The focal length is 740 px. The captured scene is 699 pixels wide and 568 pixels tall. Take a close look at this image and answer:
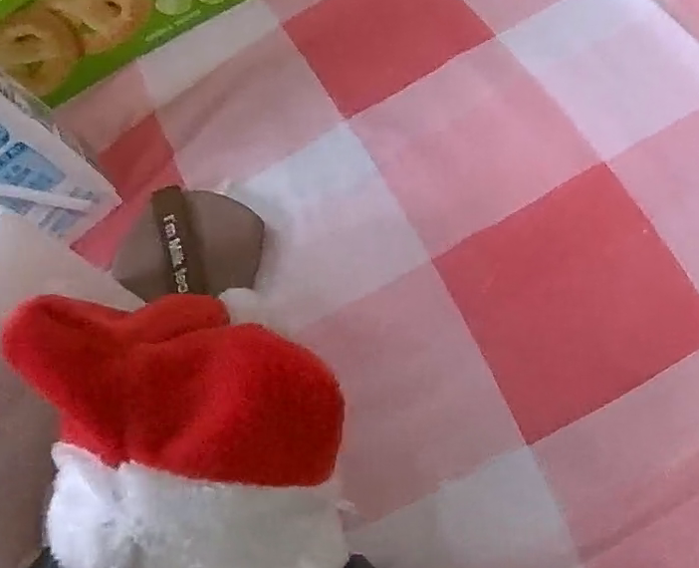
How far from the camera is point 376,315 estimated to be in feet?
0.636

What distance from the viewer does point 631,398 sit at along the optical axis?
0.161 meters

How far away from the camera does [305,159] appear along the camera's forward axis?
0.223m

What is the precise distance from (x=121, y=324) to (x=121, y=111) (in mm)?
164

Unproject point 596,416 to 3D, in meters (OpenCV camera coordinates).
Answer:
(0.058, 0.028, 0.163)

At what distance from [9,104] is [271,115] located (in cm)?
8.2

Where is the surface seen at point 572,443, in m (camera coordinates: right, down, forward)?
(0.052, 0.034, 0.162)

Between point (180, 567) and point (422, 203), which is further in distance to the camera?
point (422, 203)

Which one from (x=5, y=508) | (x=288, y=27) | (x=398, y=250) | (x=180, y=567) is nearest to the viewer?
(x=180, y=567)

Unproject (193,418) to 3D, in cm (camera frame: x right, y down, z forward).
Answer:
(-2.5, 2.1, 11.5)

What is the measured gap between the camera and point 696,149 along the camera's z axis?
0.589 ft

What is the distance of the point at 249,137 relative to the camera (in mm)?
236

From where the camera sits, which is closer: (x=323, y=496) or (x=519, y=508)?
(x=323, y=496)

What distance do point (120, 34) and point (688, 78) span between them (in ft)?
0.649

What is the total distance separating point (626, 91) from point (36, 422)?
0.175 metres

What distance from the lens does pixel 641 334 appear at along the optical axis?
0.167 m

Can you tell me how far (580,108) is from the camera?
0.197 metres

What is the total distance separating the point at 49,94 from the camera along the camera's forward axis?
0.909ft

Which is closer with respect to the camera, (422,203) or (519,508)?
(519,508)

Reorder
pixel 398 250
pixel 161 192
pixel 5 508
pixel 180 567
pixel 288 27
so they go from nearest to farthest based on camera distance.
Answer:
pixel 180 567, pixel 5 508, pixel 398 250, pixel 161 192, pixel 288 27

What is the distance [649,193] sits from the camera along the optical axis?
0.180 meters
